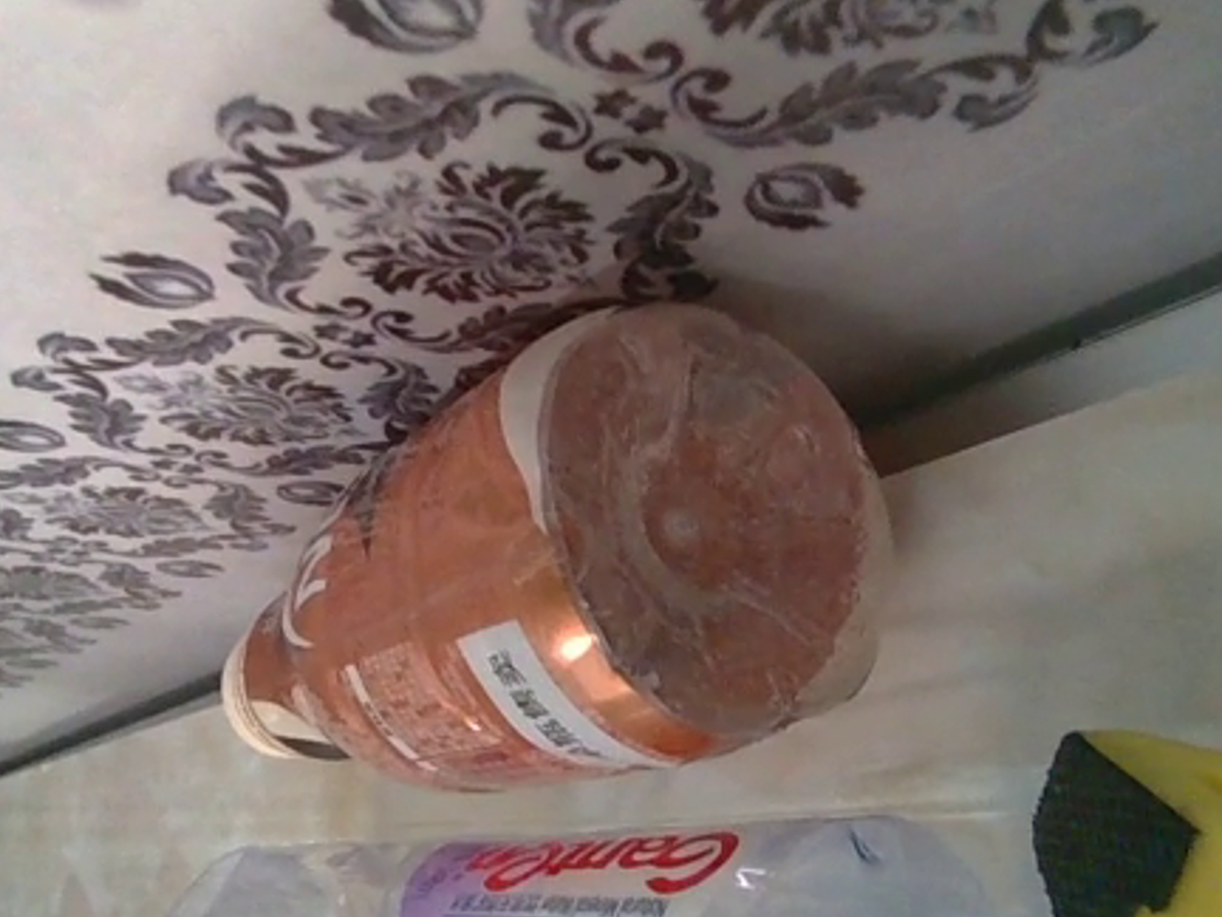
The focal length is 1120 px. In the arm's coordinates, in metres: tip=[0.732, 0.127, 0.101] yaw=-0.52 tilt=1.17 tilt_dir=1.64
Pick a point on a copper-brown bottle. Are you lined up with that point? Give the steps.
Copper-brown bottle: pixel (592, 556)
Where the gripper would land if lowered straight down: (853, 798)
Gap right in the image ≈ -0.009 m
Gap up in the image ≈ 0.025 m
Image right, in the arm's axes = (cos(yaw), sin(yaw)) = (cos(-0.52), sin(-0.52)) = (0.868, -0.497)
Image up, in the arm's axes = (-sin(yaw), cos(yaw)) = (0.497, 0.868)
Move = gap right * image right + gap up * image up = -0.009 * (0.868, -0.497) + 0.025 * (0.497, 0.868) = (0.005, 0.026) m
New position = tip + move = (0.732, 0.127) + (0.005, 0.026) = (0.737, 0.153) m
Length of the move = sqrt(0.005^2 + 0.026^2) = 0.026 m
Lined up (within 0.02 m)? 0.026 >= 0.02, so no
